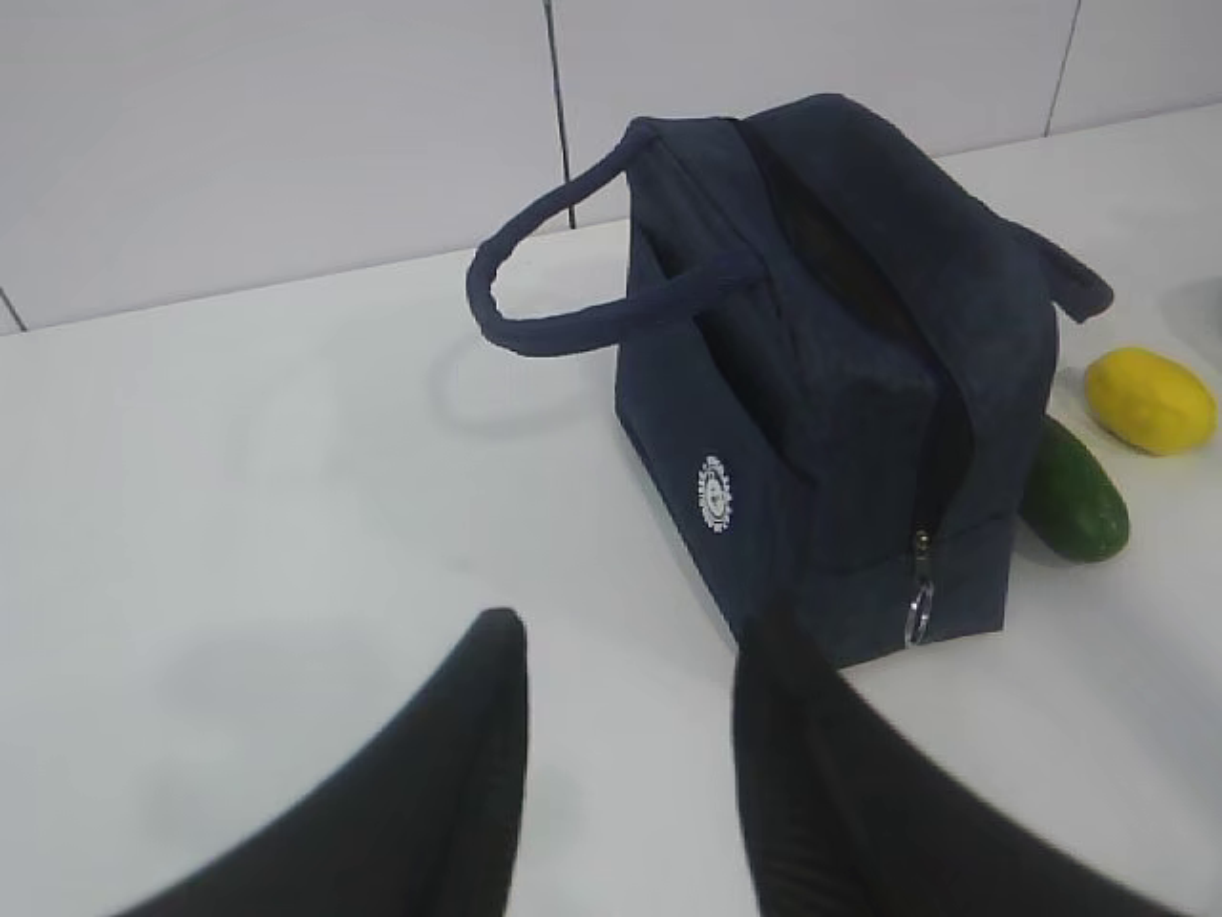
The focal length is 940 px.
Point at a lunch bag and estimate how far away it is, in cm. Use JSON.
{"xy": [833, 325], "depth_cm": 34.2}
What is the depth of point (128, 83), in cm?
56.9
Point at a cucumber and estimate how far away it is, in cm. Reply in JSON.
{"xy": [1075, 511], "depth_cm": 46.5}
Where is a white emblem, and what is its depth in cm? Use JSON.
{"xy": [715, 478], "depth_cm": 42.4}
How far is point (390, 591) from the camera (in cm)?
48.4
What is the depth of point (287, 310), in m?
0.663
